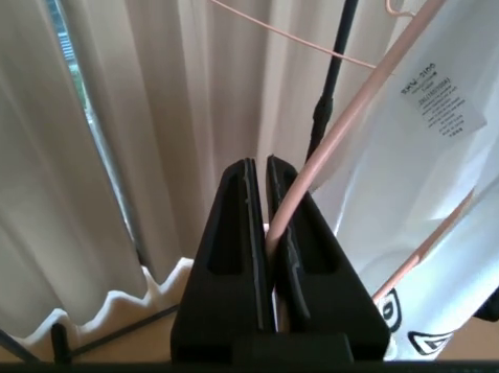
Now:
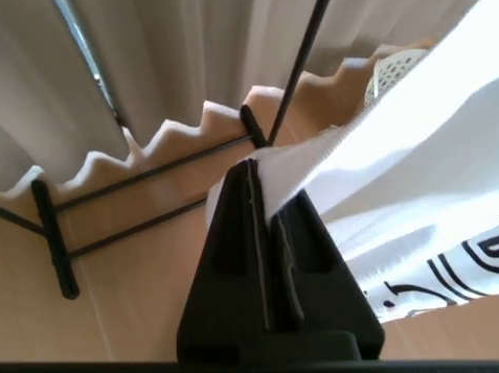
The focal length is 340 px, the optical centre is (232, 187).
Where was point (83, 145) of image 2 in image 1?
[105, 286]
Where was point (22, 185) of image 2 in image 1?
[42, 330]
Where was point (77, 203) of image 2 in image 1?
[94, 345]
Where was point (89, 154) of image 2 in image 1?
[109, 293]
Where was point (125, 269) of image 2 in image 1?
out of view
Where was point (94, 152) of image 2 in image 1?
[114, 291]
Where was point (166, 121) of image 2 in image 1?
[182, 259]
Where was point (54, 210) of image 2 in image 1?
[71, 354]
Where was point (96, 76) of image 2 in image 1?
[126, 224]
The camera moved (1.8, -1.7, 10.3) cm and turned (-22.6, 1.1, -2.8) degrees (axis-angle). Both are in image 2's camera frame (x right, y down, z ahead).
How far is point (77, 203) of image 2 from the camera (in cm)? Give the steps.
Same point in image 1: (94, 345)
Lens distortion: small
Without the rotation = (94, 345) rotated by (22.6, -1.1, 2.8) degrees = (95, 195)
Disparity in x = 95 − 77 = 18 px
Pixels from centre = 95 − 232 = -137 px
Depth = (focal length × move right − pixels from centre × move ahead) ÷ disparity = (340 × 1.8 − (-137) × 10.3) ÷ 18 = (612 − (-1411.1)) ÷ 18 = 2023.1 ÷ 18 = 112.4 cm
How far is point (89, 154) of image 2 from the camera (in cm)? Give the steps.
Same point in image 1: (109, 293)
Lens distortion: small
Without the rotation = (109, 293) rotated by (22.6, -1.1, 2.8) degrees = (105, 150)
Disparity in x = 105 − 89 = 16 px
Pixels from centre = 105 − 232 = -127 px
Depth = (focal length × move right − pixels from centre × move ahead) ÷ disparity = (340 × 1.8 − (-127) × 10.3) ÷ 16 = (612 − (-1308.1)) ÷ 16 = 1920.1 ÷ 16 = 120.0 cm
